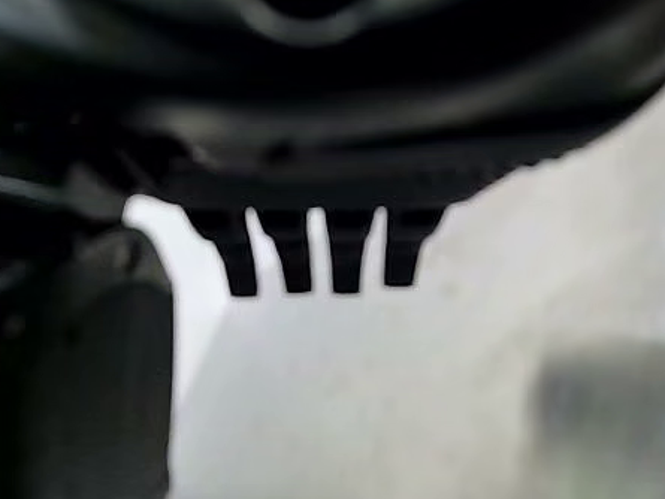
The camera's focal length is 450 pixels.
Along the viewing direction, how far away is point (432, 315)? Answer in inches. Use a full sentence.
Point (432, 315) is at a depth of 10.7in.
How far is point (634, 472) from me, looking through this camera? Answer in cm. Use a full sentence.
From the viewpoint of this photo, point (634, 472) is 13.1cm away.
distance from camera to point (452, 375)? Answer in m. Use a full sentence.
Point (452, 375) is at a depth of 0.227m.
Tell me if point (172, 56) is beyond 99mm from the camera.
No
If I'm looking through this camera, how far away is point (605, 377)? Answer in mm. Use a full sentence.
Seen from the camera, point (605, 377) lies at a depth of 154mm.
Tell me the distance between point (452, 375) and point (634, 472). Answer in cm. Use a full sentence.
Between point (452, 375) and point (634, 472), the distance is 10.1cm.
